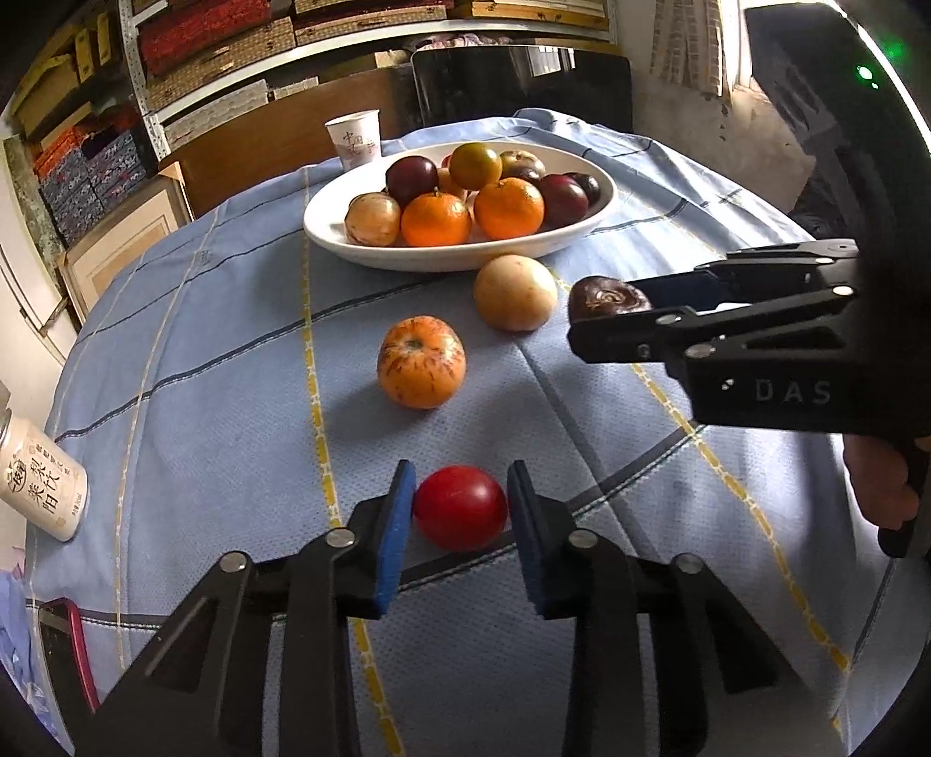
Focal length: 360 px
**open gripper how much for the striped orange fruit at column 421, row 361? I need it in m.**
About 0.038 metres.

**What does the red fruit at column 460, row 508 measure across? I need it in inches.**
It measures about 1.2 inches.

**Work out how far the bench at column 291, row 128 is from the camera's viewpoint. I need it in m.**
The bench at column 291, row 128 sits about 0.888 metres away.

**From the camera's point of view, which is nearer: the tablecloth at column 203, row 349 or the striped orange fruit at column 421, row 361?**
Should be the striped orange fruit.

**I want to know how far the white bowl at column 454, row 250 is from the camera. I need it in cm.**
The white bowl at column 454, row 250 sits about 18.3 centimetres away.

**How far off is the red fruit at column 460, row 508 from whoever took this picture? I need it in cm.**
About 10.7 centimetres from the camera.

